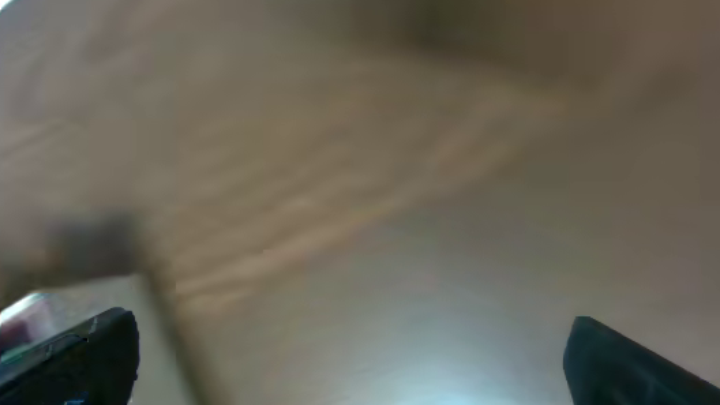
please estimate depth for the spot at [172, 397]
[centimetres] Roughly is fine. It's roughly 31 centimetres from the lens.
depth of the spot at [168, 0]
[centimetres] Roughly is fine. Roughly 36 centimetres.
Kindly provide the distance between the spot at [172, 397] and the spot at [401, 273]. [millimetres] Close to 183 millimetres.
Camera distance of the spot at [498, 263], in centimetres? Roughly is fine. About 28 centimetres.
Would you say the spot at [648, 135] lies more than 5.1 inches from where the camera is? Yep
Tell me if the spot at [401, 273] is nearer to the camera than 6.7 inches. Nope
